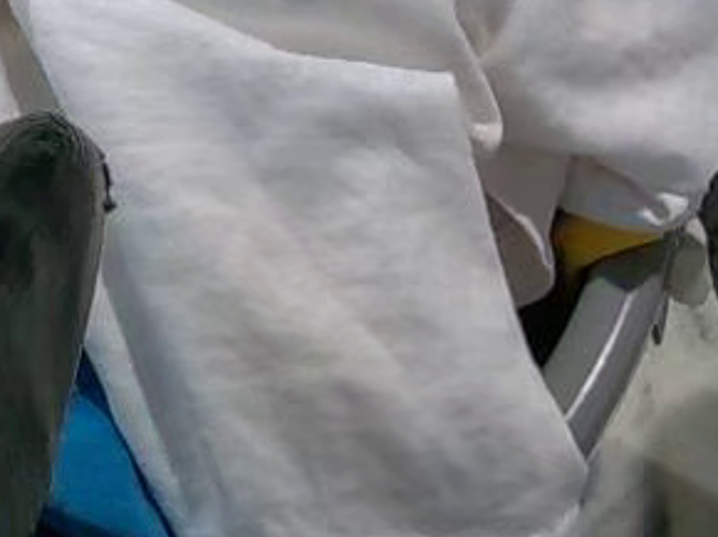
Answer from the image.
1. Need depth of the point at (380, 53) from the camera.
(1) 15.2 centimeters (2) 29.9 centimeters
(1) 15.2 centimeters
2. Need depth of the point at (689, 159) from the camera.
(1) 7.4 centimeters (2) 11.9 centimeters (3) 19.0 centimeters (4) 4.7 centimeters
(3) 19.0 centimeters
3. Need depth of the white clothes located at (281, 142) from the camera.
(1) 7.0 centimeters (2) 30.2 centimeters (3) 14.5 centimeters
(3) 14.5 centimeters
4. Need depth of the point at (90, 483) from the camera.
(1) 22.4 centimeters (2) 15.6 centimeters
(2) 15.6 centimeters
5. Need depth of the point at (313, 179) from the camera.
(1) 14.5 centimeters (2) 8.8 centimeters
(1) 14.5 centimeters
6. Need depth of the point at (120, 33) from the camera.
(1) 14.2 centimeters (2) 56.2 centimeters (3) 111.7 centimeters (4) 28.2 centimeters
(1) 14.2 centimeters
